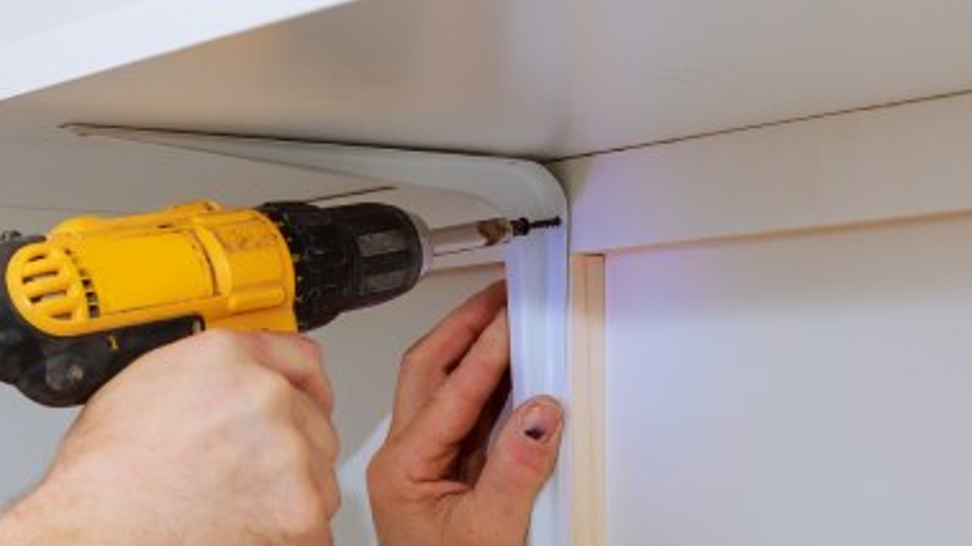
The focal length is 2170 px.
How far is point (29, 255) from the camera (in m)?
0.650
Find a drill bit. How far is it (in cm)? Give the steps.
Position in the image: (483, 234)
Opposite edges: (432, 244), (562, 219)
Size in the image = √((562 − 432)² + (244 − 219)²) = 132 px
True size ≈ 4.8 cm
Depth = focal length × true size / size in the image = 2170 × 4.8 / 132 = 78.9 cm
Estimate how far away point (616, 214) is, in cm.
76.6
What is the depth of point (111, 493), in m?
0.618
